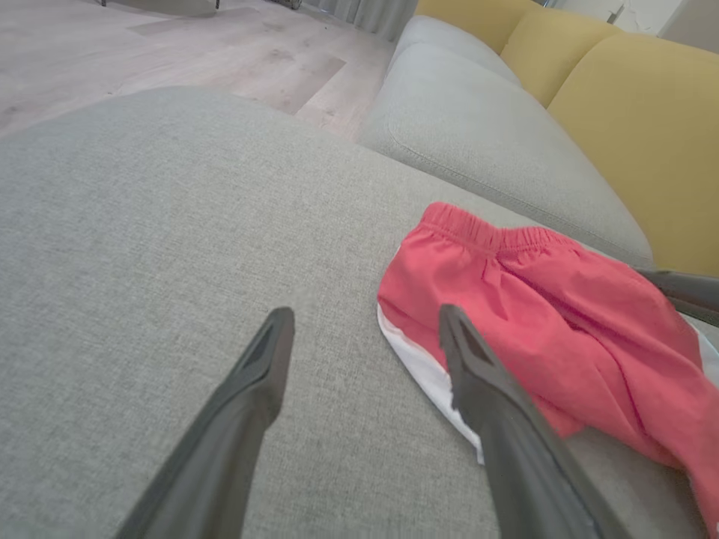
Question: please estimate depth for the shorts @ (559, 330)
Report lengths in mm. Answer in JSON.
Answer: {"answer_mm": 186}

Question: Checking: how far is the shorts @ (559, 330) from the spot at pixel (192, 366)? Report lengths in mm. Answer in JSON.
Answer: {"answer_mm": 179}

Question: Is it the spot at pixel (389, 390) or the spot at pixel (349, 459) that's closer to the camera? Answer in JSON.
Answer: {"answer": "spot at pixel (349, 459)"}

Question: how far between the spot at pixel (389, 390) and the spot at pixel (231, 339)
Report lengths in mm. Answer in JSON.
Answer: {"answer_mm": 80}

Question: From this vantage point, how far off is the spot at pixel (102, 61)? Report lengths in mm. Answer in JSON.
Answer: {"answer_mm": 1135}

Question: depth from camera for the spot at pixel (192, 366)
Report lengths in mm. Answer in JSON.
Answer: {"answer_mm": 158}

Question: What's the distance to the spot at pixel (231, 339) from the camera position? Report lengths in mm. Answer in JSON.
Answer: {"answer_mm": 171}

